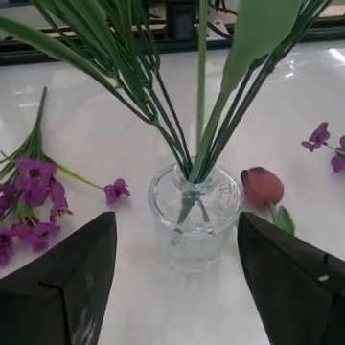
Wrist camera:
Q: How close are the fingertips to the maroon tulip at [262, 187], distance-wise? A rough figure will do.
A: About 216 mm.
